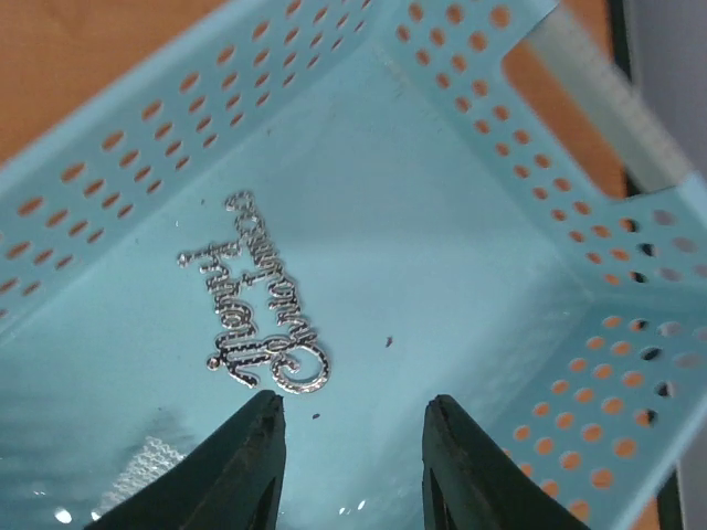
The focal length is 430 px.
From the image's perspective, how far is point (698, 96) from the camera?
0.952ft

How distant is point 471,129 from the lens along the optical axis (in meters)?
0.22

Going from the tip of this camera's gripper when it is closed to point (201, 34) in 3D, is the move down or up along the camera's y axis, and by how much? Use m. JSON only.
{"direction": "up", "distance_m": 0.100}

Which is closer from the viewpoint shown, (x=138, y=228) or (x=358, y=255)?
(x=138, y=228)

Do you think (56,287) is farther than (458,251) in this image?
No

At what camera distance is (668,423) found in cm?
15.8

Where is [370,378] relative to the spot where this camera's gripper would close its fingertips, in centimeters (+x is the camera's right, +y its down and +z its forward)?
(0.7, 2.4, 11.7)

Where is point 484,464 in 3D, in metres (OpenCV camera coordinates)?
(0.019, 0.030, 0.063)

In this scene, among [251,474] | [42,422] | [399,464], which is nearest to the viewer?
[251,474]

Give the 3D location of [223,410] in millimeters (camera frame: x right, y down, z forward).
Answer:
(-59, 67, 196)

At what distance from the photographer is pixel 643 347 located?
0.19 m

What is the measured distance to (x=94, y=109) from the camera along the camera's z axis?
118 mm

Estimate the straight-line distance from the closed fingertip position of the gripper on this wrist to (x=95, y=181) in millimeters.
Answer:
113

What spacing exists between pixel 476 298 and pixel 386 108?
0.11 meters

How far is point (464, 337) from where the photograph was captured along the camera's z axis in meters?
0.23

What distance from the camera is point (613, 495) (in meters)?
0.15

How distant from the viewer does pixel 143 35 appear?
20.2 centimetres

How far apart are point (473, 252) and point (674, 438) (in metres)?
0.12

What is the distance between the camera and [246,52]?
0.15 meters

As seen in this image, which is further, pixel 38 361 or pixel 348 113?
pixel 348 113

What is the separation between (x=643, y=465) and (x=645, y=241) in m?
0.10

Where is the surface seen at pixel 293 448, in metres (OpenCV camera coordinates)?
(-0.028, 0.087, 0.202)

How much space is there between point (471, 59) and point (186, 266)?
159 mm

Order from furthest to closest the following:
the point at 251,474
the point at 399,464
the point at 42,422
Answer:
the point at 399,464 → the point at 42,422 → the point at 251,474

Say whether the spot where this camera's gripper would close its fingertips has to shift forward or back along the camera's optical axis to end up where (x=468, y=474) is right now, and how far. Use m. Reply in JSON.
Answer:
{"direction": "back", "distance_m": 0.031}

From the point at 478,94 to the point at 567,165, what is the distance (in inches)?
2.05

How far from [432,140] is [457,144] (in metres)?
0.01
